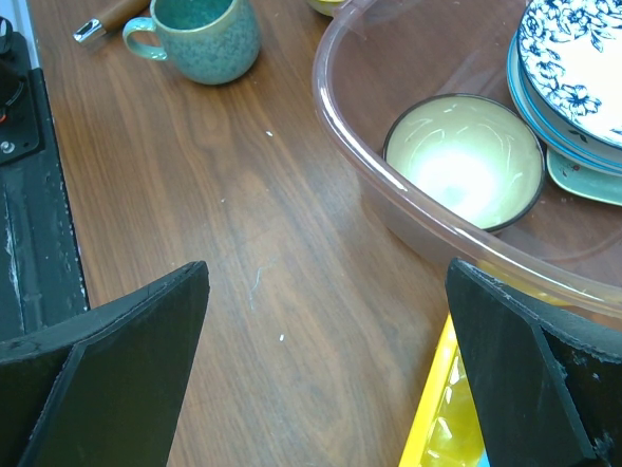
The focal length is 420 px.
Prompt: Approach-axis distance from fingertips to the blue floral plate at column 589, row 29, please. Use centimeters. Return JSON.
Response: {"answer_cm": 28.6}

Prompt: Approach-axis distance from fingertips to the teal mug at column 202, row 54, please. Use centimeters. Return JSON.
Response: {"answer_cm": 31.6}

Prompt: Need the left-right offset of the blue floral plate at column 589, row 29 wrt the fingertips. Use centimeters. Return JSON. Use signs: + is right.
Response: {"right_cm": 23.5}

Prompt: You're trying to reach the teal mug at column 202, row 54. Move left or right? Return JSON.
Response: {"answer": "left"}

